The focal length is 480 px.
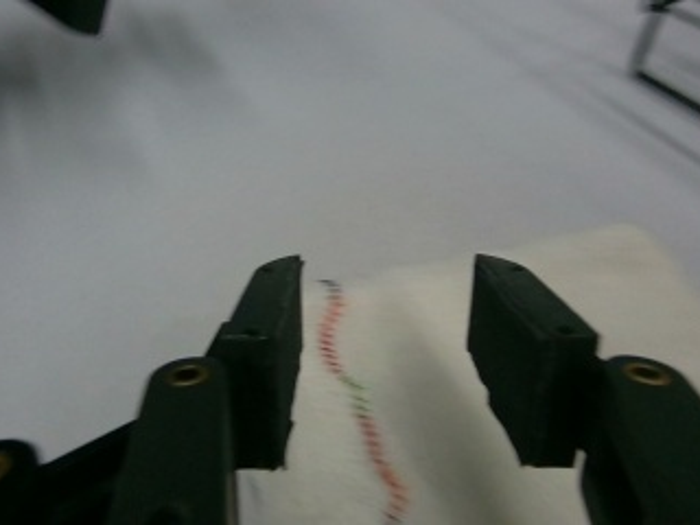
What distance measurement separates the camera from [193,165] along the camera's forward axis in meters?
0.219

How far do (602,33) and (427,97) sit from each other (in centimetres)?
11.0

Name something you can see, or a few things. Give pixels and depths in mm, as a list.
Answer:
- cloth (432, 427): 141 mm

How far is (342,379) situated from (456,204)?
0.086m

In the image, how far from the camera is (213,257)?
0.185 m

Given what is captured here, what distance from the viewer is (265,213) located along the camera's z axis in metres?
0.197

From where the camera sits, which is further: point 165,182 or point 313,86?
point 313,86

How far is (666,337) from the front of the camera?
0.152 m

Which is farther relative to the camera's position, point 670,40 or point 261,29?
point 261,29

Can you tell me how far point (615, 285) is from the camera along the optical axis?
0.540 feet

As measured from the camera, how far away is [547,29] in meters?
0.264

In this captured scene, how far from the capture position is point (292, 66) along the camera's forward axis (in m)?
0.261

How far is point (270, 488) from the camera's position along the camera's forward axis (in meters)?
0.134

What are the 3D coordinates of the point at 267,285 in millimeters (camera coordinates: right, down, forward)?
(-16, 4, 90)

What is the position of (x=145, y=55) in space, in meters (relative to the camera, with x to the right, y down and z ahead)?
(-0.122, -0.123, 0.280)

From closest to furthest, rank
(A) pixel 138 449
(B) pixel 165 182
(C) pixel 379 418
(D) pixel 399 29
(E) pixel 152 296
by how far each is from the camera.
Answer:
1. (A) pixel 138 449
2. (C) pixel 379 418
3. (E) pixel 152 296
4. (B) pixel 165 182
5. (D) pixel 399 29

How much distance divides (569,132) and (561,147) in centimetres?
1.2

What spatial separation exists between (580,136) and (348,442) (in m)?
0.165
